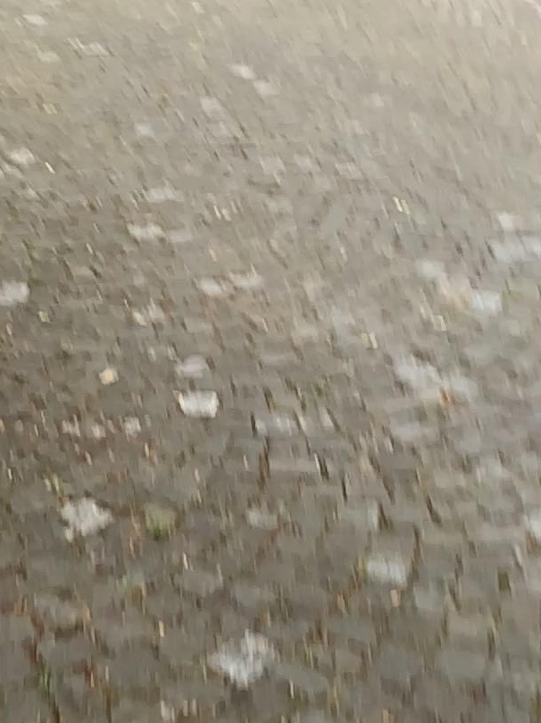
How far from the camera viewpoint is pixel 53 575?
2.74 metres

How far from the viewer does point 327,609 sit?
107 inches

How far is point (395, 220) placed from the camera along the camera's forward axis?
4.57 metres

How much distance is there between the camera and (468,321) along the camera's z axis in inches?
154

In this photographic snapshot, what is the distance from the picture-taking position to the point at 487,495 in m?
3.10

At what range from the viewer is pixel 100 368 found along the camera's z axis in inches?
137

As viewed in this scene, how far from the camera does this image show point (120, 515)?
2.94 m

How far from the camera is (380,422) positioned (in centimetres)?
336

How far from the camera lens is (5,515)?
2903 mm
